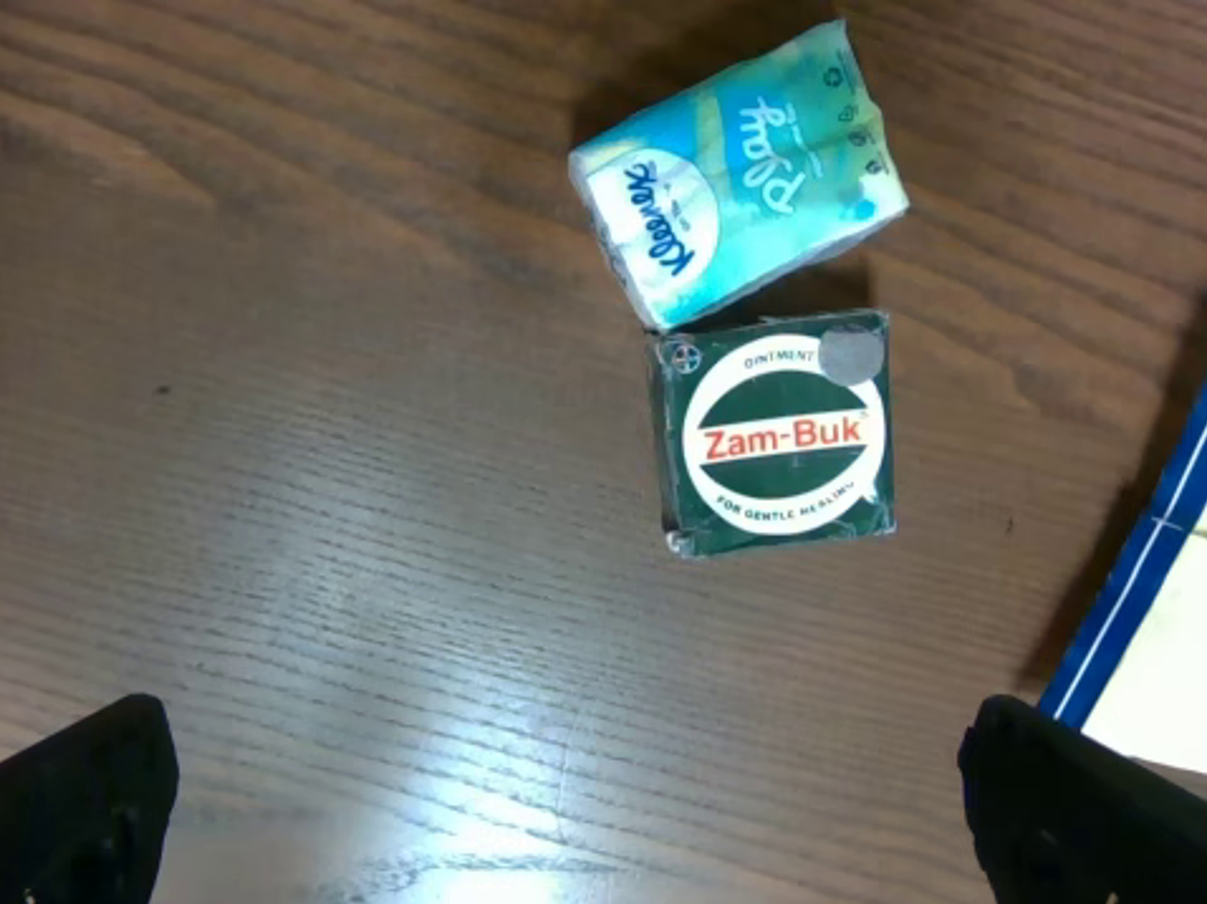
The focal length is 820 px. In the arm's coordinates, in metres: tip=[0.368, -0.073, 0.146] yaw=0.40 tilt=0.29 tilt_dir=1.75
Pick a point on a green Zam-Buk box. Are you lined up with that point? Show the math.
Green Zam-Buk box: at (784, 435)
Going straight down, the gripper lands at: (526, 479)
Error right in the picture ≈ 0.069 m
Error up in the picture ≈ 0.017 m
Picture right, in the arm's axes = (cos(yaw), sin(yaw)) = (cos(0.40), sin(0.40)) = (0.921, 0.389)
Picture up, in the arm's axes = (-sin(yaw), cos(yaw)) = (-0.389, 0.921)
Move = error right * picture right + error up * picture up = 0.069 * (0.921, 0.389) + 0.017 * (-0.389, 0.921) = (0.057, 0.042) m
Goal = tip + move = (0.368, -0.073) + (0.057, 0.042) = (0.425, -0.031) m
Length of the move = sqrt(0.057^2 + 0.042^2) = 0.071 m
Lined up (within 0.02 m)? 0.071 >= 0.02, so no
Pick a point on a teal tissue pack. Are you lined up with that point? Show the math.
Teal tissue pack: at (743, 172)
Going straight down, the gripper lands at: (526, 479)
Error right in the picture ≈ 0.052 m
Error up in the picture ≈ 0.084 m
Picture right, in the arm's axes = (cos(yaw), sin(yaw)) = (cos(0.40), sin(0.40)) = (0.921, 0.389)
Picture up, in the arm's axes = (-sin(yaw), cos(yaw)) = (-0.389, 0.921)
Move = error right * picture right + error up * picture up = 0.052 * (0.921, 0.389) + 0.084 * (-0.389, 0.921) = (0.015, 0.098) m
Goal = tip + move = (0.368, -0.073) + (0.015, 0.098) = (0.383, 0.025) m
Length of the move = sqrt(0.015^2 + 0.098^2) = 0.099 m
Lined up (within 0.02 m)? 0.099 >= 0.02, so no
